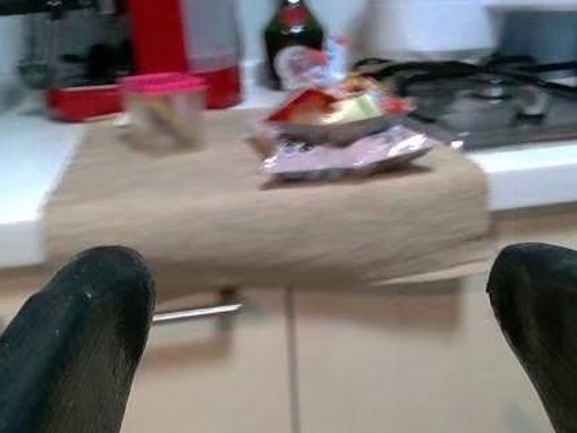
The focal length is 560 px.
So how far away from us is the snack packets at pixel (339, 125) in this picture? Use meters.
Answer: Close to 0.430 meters.
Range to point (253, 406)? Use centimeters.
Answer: The camera is 51.0 centimeters from point (253, 406).
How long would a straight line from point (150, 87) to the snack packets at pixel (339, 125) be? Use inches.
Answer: roughly 7.9 inches
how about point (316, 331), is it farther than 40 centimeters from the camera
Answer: yes
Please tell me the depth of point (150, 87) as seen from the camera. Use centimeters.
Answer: 52.2 centimeters from the camera.
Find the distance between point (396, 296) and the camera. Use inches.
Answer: Point (396, 296) sits about 19.4 inches away.
